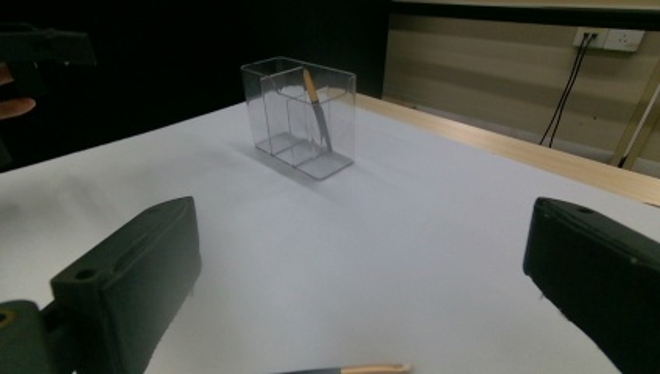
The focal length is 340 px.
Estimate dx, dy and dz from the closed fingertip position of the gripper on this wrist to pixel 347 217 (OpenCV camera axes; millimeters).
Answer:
(8, 21, 194)

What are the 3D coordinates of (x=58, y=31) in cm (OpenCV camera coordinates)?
(-21.4, -12.2, 26.5)

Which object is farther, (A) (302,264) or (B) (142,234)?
(A) (302,264)

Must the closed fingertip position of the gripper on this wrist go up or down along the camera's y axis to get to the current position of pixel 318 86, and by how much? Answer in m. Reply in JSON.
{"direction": "up", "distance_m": 0.112}

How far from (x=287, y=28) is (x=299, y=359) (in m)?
0.917

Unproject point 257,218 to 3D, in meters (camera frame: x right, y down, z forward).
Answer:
(-0.065, 0.030, 0.309)

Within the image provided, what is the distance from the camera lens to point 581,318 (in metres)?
0.072

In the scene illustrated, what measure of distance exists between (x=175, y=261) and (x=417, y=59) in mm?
1746

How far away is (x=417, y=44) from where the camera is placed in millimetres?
1597

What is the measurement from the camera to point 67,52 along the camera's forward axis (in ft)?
0.874

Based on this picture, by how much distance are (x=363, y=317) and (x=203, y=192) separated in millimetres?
216

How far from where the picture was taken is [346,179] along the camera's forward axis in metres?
0.357

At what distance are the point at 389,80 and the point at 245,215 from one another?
1647 millimetres

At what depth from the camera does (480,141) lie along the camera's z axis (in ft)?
1.480

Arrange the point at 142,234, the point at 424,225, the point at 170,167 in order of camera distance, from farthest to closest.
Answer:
the point at 170,167
the point at 424,225
the point at 142,234

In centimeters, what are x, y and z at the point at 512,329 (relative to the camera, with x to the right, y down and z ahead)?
(11.3, 8.8, 20.7)

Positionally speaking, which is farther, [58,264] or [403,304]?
[58,264]

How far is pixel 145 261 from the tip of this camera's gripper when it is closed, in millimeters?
68

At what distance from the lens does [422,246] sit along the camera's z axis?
270 mm

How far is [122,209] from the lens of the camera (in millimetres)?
331

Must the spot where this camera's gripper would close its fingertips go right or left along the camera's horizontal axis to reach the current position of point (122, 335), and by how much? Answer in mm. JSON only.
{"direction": "left", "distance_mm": 41}

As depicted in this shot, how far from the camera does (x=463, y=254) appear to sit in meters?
0.261

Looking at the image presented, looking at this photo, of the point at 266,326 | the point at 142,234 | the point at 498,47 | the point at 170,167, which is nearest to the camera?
the point at 142,234

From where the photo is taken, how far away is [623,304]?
6.2 centimetres

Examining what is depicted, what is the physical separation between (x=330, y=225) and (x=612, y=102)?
1.377 metres

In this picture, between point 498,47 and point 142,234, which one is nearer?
point 142,234

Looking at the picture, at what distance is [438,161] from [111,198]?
1.153 feet
